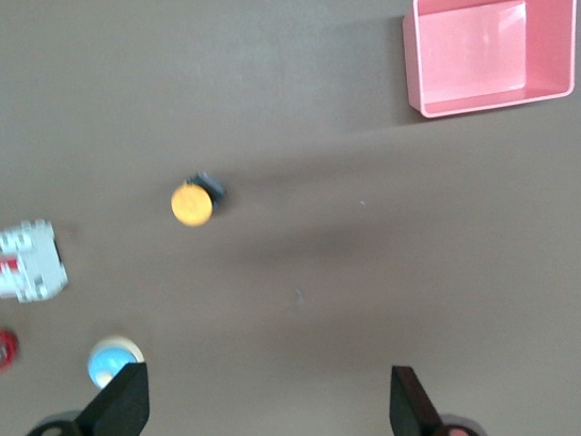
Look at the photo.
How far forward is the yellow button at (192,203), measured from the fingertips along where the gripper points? About 9.7 in, forward only.
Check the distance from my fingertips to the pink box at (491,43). Distance is 16.9 in.
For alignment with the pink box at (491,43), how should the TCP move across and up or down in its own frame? It's 8.5 in to the right and 8.7 in up in the gripper's frame.
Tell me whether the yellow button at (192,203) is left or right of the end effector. Should be left.
